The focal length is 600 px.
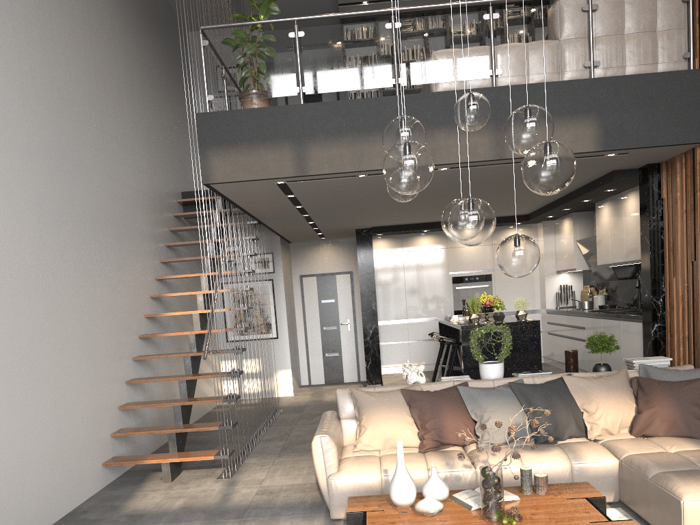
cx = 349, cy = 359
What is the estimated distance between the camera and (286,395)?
1008 cm

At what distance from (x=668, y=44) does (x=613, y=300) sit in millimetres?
3963

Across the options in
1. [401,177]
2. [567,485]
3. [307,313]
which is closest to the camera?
[401,177]

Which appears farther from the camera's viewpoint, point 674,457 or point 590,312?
point 590,312

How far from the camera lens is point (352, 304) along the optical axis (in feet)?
36.3

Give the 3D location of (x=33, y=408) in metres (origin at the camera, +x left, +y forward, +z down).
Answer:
(2.37, 4.47, 0.36)

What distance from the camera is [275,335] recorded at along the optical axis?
9961 millimetres

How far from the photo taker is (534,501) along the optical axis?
3.35 metres

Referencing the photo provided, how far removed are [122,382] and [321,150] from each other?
10.00 ft

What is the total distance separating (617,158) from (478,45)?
5.39 ft

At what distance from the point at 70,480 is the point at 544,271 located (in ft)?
24.7

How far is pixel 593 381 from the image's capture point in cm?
462

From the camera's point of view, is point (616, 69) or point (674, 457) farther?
point (616, 69)

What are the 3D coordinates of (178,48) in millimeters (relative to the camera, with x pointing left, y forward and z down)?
(2554, 8925, -4650)

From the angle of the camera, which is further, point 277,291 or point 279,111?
point 277,291

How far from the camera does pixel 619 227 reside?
23.2ft

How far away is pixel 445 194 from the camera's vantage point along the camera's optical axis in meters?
6.78

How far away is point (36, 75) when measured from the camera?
15.9ft

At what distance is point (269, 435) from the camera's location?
7.16 metres

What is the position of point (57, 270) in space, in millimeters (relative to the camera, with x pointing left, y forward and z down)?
(2427, 4958, -742)

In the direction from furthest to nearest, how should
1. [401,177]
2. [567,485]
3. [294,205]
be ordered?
1. [294,205]
2. [567,485]
3. [401,177]

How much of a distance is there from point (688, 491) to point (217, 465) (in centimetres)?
417

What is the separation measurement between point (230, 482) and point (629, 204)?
5299mm
